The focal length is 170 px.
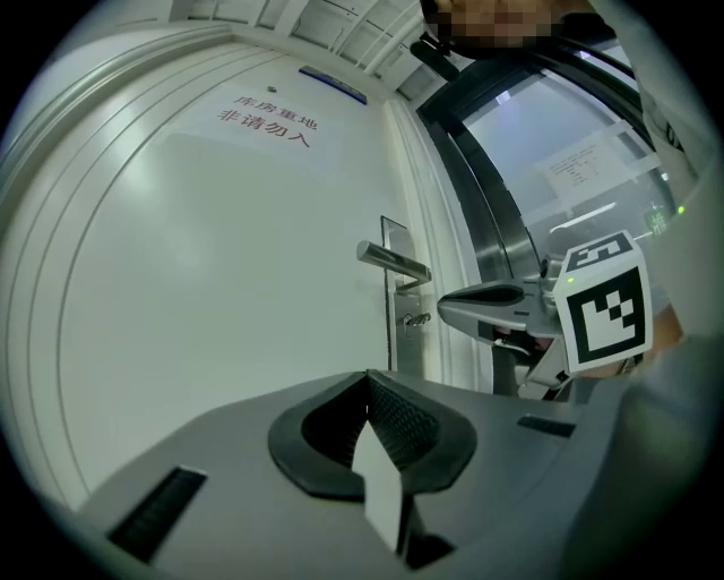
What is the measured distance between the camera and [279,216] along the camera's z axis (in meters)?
0.197

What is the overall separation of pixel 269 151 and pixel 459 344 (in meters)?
0.462

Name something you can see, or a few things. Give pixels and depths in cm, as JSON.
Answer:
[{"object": "lever handle", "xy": [394, 262], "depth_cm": 19.9}, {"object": "lock plate", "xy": [394, 347], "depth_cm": 24.4}]

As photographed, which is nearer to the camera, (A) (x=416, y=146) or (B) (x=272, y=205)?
(B) (x=272, y=205)

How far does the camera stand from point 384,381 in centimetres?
9.0

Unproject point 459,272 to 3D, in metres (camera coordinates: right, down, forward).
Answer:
(0.209, -0.038, 0.338)

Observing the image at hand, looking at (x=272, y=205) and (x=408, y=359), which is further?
(x=408, y=359)

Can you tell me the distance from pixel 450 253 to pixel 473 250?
9.33 inches

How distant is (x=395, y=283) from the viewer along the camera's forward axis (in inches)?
10.80

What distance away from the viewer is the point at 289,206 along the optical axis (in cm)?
20.7

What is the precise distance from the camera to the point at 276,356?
159mm

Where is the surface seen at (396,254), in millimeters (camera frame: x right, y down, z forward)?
(41, -43, 201)

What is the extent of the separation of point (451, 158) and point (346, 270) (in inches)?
33.14

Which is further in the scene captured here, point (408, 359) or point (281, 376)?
point (408, 359)

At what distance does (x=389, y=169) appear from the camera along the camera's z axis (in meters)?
0.381

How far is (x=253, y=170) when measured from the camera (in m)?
0.186

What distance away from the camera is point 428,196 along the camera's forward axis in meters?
0.377

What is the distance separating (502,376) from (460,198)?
63.4 centimetres
